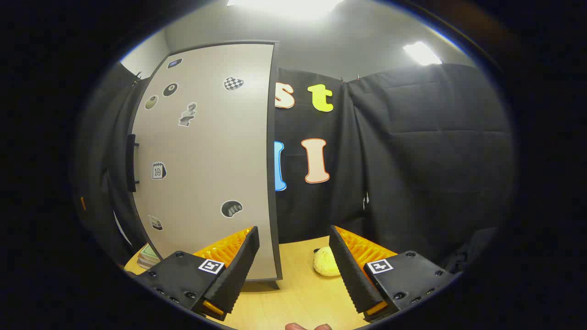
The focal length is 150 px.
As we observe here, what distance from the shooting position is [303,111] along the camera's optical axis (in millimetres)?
1083

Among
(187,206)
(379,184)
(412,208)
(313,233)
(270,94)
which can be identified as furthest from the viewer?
(313,233)

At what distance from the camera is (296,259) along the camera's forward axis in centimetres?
62.6

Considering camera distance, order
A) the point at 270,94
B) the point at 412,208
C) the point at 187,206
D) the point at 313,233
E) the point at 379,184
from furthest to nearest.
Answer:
the point at 313,233
the point at 379,184
the point at 412,208
the point at 270,94
the point at 187,206

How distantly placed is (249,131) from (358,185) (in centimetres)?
74.5

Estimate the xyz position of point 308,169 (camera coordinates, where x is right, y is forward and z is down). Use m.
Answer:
(0.103, 1.017, 0.007)

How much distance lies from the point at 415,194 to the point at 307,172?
736mm

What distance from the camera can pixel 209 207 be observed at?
0.271 metres

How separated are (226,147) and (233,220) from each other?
0.184 meters

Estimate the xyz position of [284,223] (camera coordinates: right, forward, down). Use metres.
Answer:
(-0.075, 1.017, 0.469)

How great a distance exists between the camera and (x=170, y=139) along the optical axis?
22.9 centimetres

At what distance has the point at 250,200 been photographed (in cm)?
30.7

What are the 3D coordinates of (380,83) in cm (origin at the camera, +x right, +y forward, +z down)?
(54.1, 64.8, -60.5)

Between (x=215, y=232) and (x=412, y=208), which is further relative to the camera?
(x=412, y=208)

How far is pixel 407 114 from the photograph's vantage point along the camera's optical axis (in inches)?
21.16

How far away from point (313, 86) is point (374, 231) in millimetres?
1280

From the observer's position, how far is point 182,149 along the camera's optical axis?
0.243 meters

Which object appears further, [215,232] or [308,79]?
[308,79]

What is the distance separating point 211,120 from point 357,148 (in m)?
0.798

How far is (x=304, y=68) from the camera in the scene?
3.388 ft

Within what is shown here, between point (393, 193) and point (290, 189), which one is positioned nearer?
point (393, 193)

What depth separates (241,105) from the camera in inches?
11.34

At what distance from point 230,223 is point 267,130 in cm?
25.4
